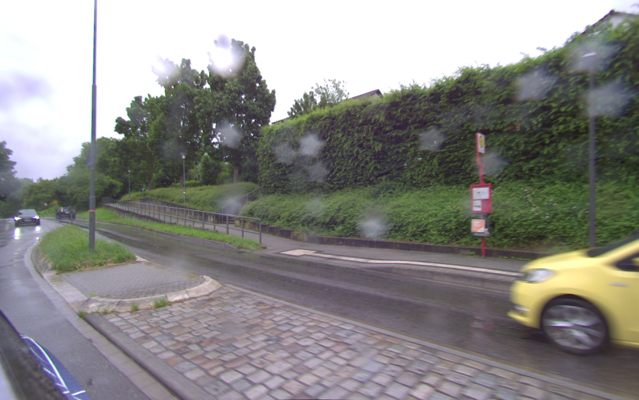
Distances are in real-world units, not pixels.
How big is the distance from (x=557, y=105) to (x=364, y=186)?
22.3ft

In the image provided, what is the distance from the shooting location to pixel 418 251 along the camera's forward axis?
9925mm

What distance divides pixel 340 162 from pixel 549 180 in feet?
26.9

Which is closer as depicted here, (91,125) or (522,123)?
(91,125)

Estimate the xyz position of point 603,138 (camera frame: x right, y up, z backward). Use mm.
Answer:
(7804, 1578, -8966)

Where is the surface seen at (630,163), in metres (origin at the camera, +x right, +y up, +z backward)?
(8.10, 0.87, -8.52)

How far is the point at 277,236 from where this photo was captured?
1479 centimetres

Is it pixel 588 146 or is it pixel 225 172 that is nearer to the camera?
pixel 588 146

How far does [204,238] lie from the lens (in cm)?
1436

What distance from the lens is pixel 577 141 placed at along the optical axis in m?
9.24

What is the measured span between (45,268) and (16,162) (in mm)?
53012

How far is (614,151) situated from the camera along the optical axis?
28.6 feet

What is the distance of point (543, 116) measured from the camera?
9944mm

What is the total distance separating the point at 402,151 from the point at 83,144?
77.7 m

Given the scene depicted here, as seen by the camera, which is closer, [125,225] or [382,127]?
[382,127]

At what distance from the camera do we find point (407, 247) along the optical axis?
10473 millimetres

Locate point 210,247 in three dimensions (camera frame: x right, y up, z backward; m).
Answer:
(-4.42, -2.02, -14.10)

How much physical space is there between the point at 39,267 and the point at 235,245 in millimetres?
5857

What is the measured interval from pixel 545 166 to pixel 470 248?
344 cm

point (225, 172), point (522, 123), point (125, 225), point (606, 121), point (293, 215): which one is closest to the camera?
point (606, 121)

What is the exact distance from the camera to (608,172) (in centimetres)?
897

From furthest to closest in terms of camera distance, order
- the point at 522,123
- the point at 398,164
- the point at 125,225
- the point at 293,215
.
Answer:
the point at 125,225 > the point at 293,215 > the point at 398,164 > the point at 522,123

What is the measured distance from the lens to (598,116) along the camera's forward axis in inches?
352
